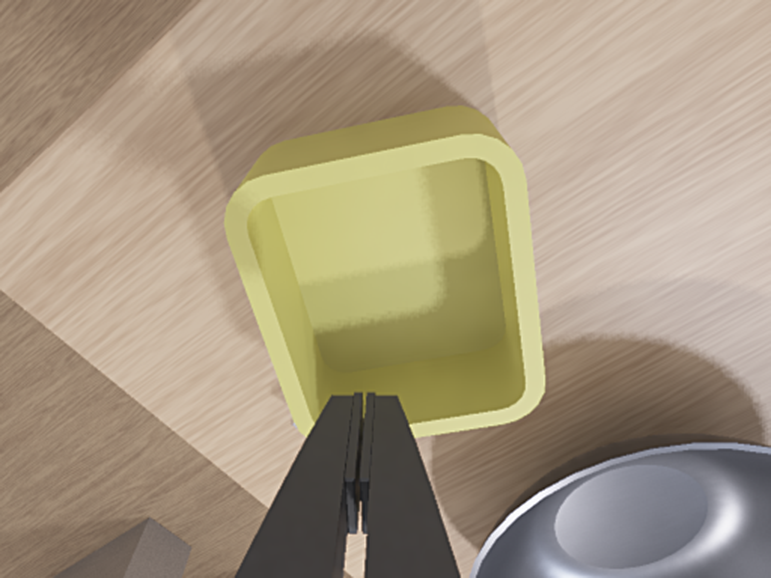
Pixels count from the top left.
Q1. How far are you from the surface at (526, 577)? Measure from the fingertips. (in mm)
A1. I'd put it at 217 millimeters.

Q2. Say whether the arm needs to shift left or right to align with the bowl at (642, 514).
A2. My answer: right.

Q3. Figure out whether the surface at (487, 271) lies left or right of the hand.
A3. Right, that's it.

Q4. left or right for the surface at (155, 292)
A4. The answer is left.

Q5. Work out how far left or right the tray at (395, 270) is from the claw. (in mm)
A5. Should be 7 millimeters right.

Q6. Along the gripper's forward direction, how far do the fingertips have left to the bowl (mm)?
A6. Roughly 95 millimeters ahead of the tips.

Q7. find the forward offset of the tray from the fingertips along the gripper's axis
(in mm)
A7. Approx. 92 millimeters.

